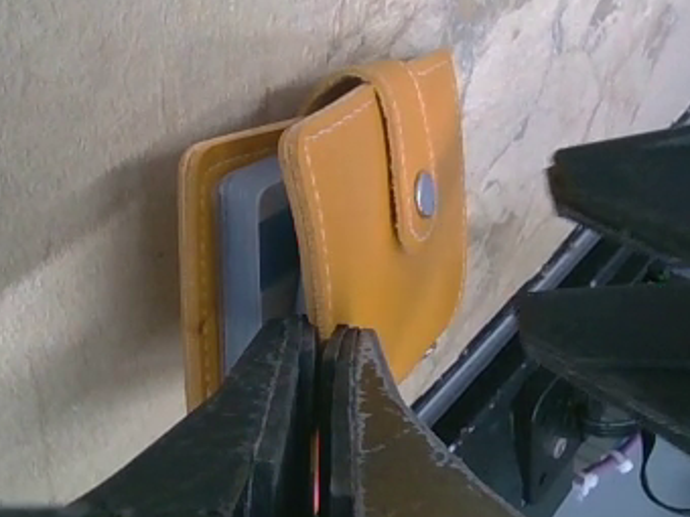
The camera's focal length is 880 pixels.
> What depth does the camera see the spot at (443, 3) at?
228 mm.
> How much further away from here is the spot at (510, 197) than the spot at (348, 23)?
102 mm.
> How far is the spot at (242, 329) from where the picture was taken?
163 mm.
